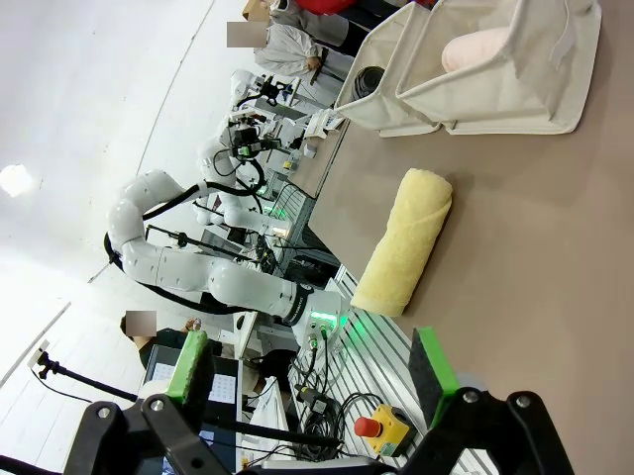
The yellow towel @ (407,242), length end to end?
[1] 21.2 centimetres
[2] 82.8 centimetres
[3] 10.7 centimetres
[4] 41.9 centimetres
1
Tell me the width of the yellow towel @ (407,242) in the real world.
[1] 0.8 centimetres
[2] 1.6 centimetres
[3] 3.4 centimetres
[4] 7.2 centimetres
4
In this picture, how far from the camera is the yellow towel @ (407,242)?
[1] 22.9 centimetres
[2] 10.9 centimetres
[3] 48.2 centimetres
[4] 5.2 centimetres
3
